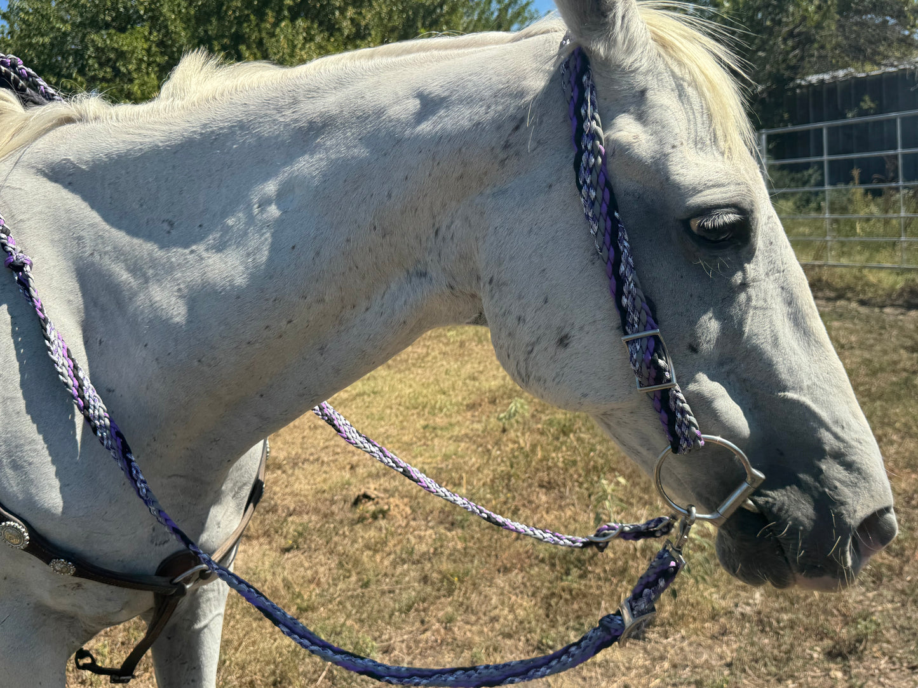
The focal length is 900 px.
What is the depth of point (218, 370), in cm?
87.5
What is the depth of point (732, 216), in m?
0.795
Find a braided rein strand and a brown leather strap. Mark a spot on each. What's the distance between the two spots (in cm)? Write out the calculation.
Braided rein strand: pixel (478, 509), depth ≈ 107.5 cm
Brown leather strap: pixel (152, 626), depth ≈ 93.1 cm
Difference across the image ≈ 35.1 cm
Depth difference = 107.5 - 93.1 = 14.4 cm
Total distance = sqrt(difference across the image^2 + depth difference^2) = sqrt(35.1^2 + 14.4^2) = 37.9 cm
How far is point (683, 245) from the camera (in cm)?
81.1
